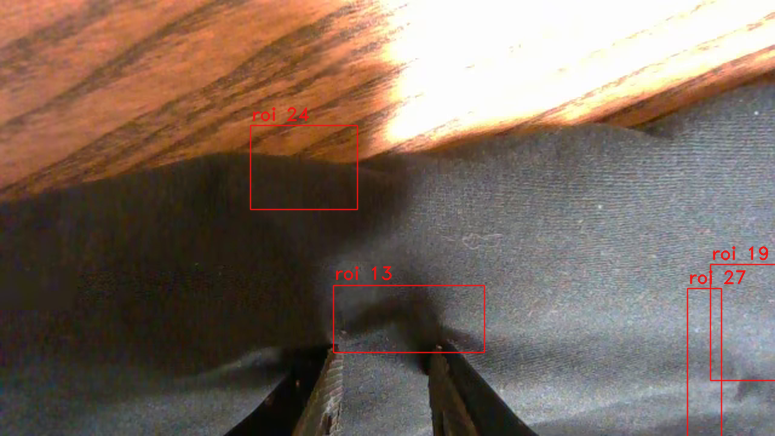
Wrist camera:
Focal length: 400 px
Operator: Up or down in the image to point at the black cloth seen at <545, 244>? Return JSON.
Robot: {"answer": "up"}
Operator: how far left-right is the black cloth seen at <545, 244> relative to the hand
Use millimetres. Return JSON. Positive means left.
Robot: {"left_mm": -37}
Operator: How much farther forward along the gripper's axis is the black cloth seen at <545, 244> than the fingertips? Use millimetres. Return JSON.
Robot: {"answer_mm": 8}
